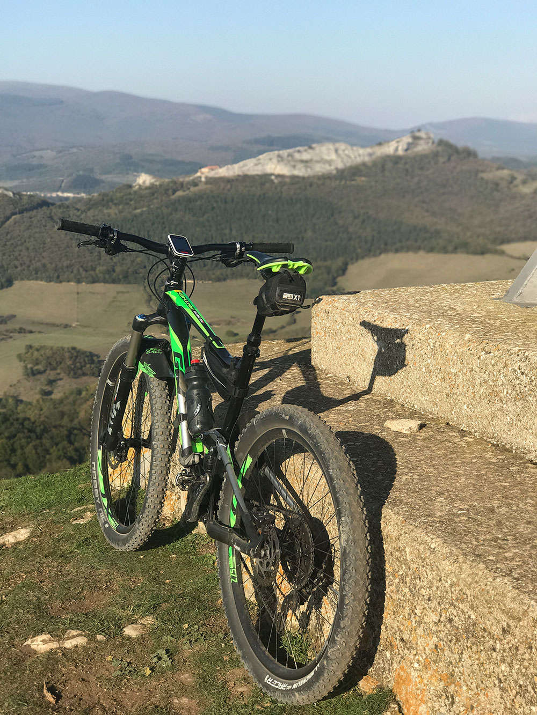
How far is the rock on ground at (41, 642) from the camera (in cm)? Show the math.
Opposite edges: (23, 643), (59, 646)
Physical size ≈ 17.6 cm
Size in pixels = √((59 - 23)² + (646 - 643)²) = 36 px
Focal length ≈ 660 px
Distance = focal length · physical size / size in pixels = 660 · 17.6 / 36 = 322.7 cm
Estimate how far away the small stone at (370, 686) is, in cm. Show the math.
Opposite edges: (361, 693), (375, 679)
Physical size ≈ 8.5 cm
Size in pixels = √((375 - 361)² + (693 - 679)²) = 20 px
Distance = focal length · physical size / size in pixels = 660 · 8.5 / 20 = 280.5 cm
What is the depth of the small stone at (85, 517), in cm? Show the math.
Opposite edges: (74, 524), (92, 512)
Physical size ≈ 15.8 cm
Size in pixels = √((92 - 74)² + (524 - 512)²) = 22 px
Distance = focal length · physical size / size in pixels = 660 · 15.8 / 22 = 474.0 cm
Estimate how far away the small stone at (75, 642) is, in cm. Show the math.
Opposite edges: (60, 645), (87, 639)
Physical size ≈ 13.4 cm
Size in pixels = √((87 - 60)² + (645 - 639)²) = 28 px
Distance = focal length · physical size / size in pixels = 660 · 13.4 / 28 = 315.9 cm
